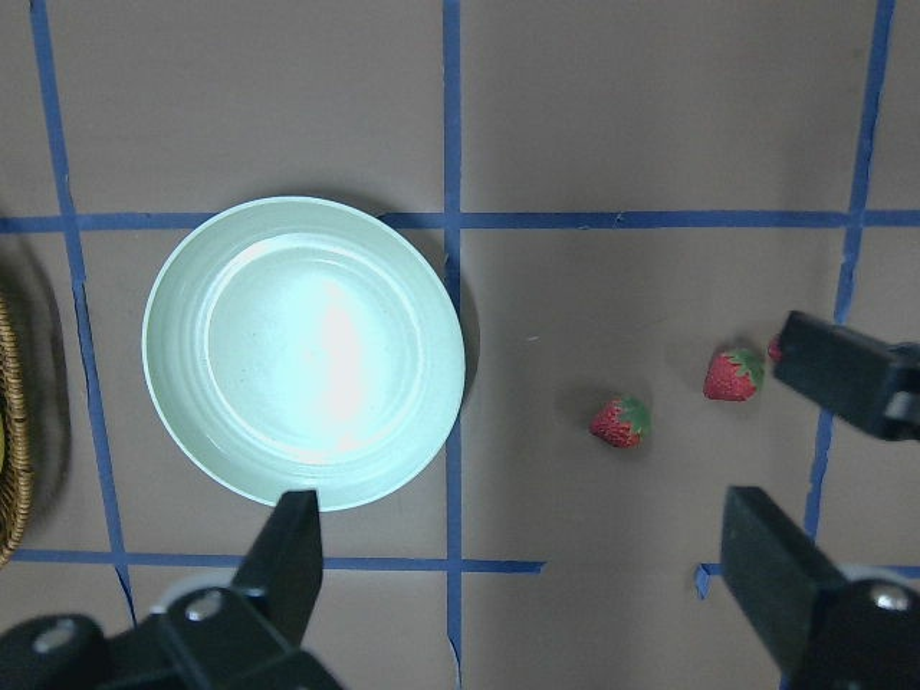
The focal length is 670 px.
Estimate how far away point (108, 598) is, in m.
0.483
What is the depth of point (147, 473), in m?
0.456
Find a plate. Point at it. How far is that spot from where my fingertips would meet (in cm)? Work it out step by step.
Where the fingertips would meet: at (519, 506), depth: about 15.9 cm
Plate: at (304, 351), depth: about 42.3 cm
Forward = object depth - fingertip depth = 42.3 - 15.9 = 26.4 cm
Right of the fingertips: about -11.7 cm
Down from the fingertips: about -3.3 cm
Total distance = sqrt(forward^2 + right^2 + down^2) = sqrt(26.4^2 + (-11.7)^2 + (-3.3)^2) = 29.1 cm
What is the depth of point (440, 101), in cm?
38.8
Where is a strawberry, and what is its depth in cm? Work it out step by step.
Location: (621, 421)
Edges: (608, 443), (637, 400)
Size in the image = sqrt((637 - 608)^2 + (443 - 400)^2) = 52 px
Real size: about 3.2 cm
Depth = focal length * real size / size in the image = 670 * 3.2 / 52 = 41.2 cm
